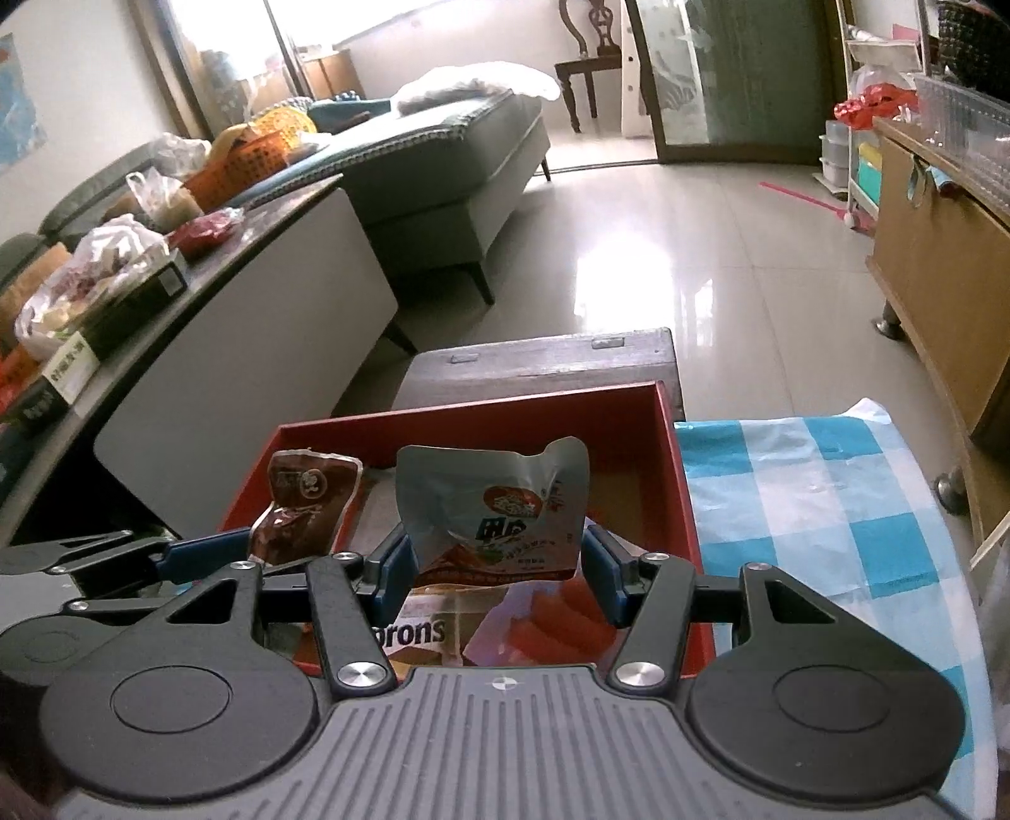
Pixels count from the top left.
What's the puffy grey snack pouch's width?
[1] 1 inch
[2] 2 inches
[2] 2 inches
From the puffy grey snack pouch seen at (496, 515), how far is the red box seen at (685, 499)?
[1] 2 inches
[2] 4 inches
[2] 4 inches
